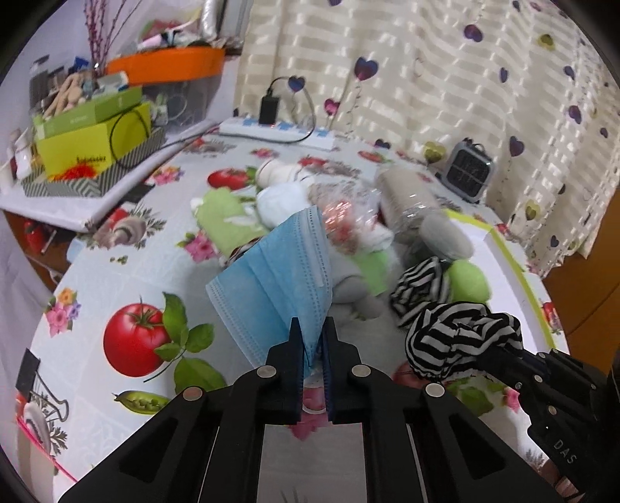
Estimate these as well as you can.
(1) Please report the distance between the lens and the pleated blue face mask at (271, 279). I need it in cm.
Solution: Around 12.5 cm
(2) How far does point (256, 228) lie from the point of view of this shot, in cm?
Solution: Around 21.3 cm
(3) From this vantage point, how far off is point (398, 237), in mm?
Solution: Around 286 mm
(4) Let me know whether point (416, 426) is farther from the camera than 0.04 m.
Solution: Yes
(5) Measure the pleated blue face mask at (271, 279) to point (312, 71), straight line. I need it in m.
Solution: Around 0.566 m
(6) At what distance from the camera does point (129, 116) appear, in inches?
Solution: Around 10.8 in
